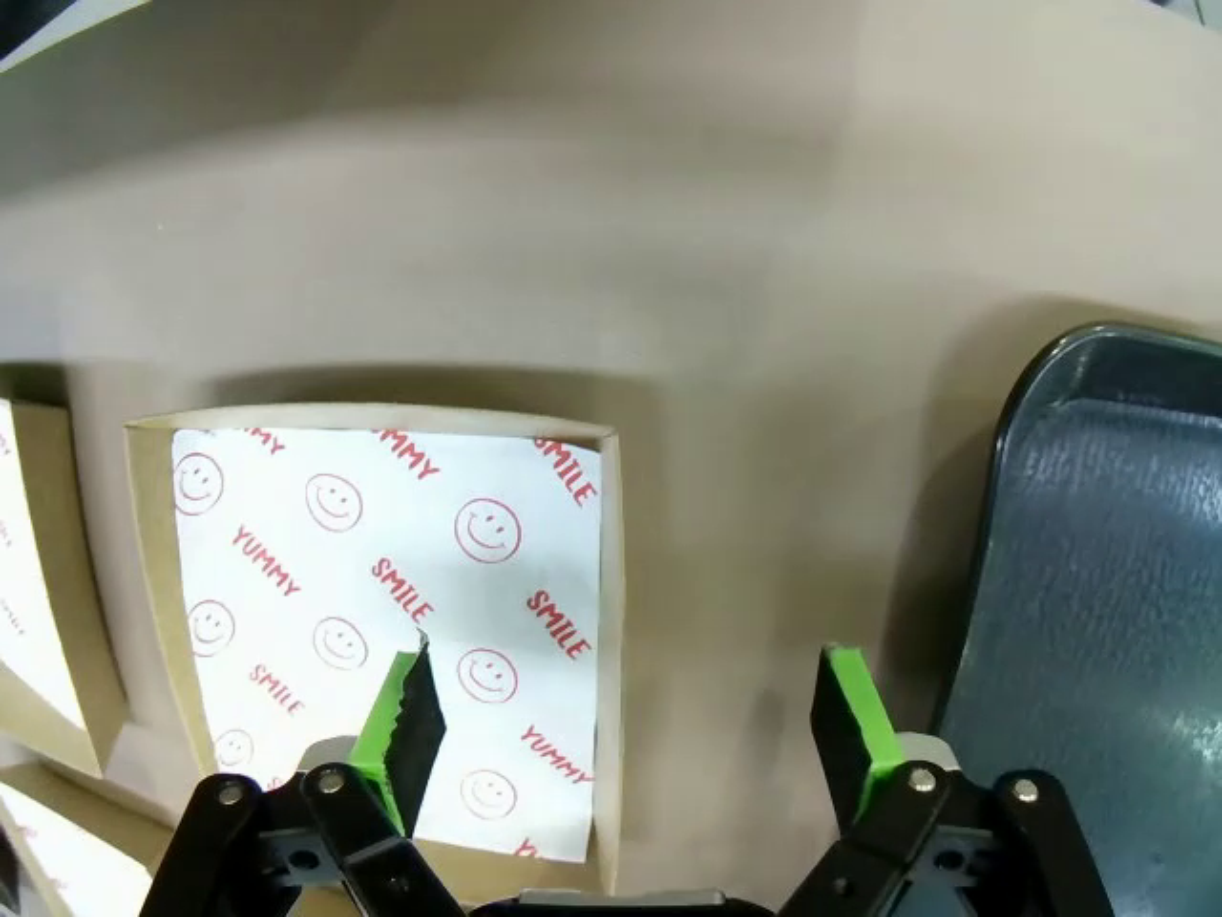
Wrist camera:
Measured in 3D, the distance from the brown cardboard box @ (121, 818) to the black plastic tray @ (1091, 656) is 15.1 inches.
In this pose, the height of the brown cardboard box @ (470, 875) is 0.7 inches.
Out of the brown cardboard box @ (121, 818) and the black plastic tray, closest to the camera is the black plastic tray.
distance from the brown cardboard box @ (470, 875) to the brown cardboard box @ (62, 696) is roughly 7.6 inches
